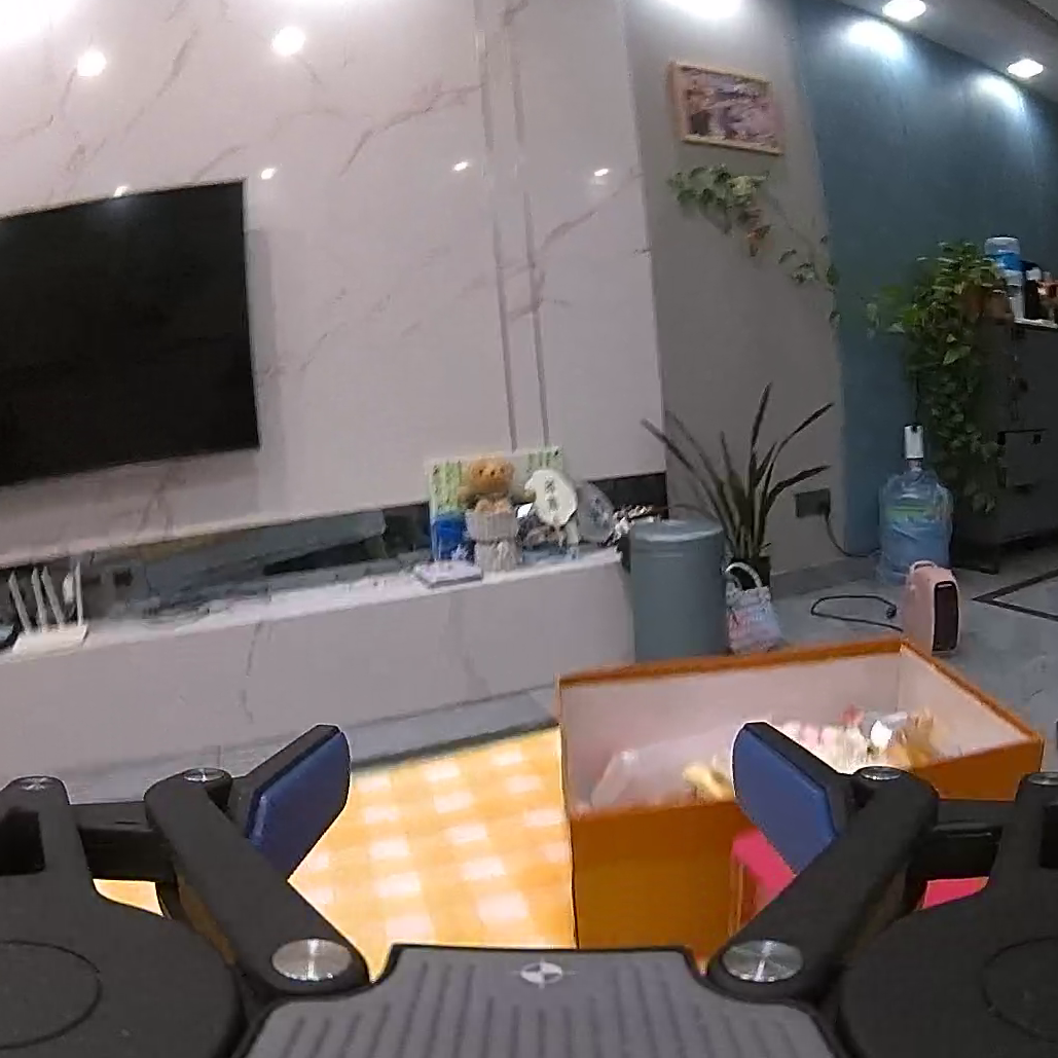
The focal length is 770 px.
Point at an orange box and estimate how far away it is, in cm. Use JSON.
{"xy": [649, 875], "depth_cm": 38.4}
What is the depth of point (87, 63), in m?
1.495
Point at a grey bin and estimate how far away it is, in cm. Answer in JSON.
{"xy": [676, 573], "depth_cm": 183.0}
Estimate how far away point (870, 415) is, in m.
2.605
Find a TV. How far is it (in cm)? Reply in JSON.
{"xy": [43, 344], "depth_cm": 152.6}
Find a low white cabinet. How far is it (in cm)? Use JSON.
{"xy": [227, 648], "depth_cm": 166.7}
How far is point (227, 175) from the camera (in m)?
1.719
